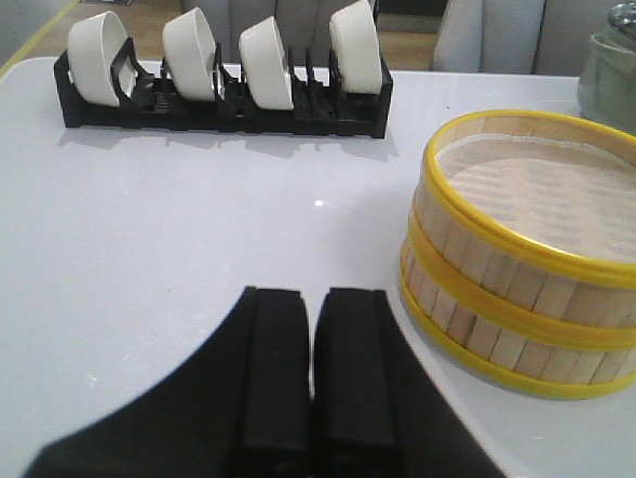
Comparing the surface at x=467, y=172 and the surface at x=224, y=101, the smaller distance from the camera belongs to the surface at x=467, y=172.
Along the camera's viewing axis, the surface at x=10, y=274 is 0.454 m out.
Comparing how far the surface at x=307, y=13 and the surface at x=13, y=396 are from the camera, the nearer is the surface at x=13, y=396.
